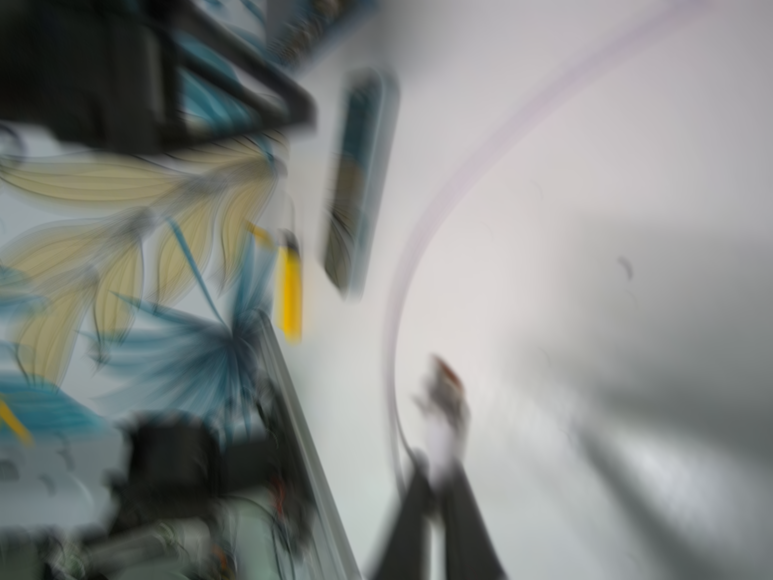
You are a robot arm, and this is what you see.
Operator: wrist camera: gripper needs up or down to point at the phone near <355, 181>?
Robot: up
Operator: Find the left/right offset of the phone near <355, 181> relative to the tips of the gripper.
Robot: left 0.058 m
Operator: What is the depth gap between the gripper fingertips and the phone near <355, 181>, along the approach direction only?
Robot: ~0.176 m
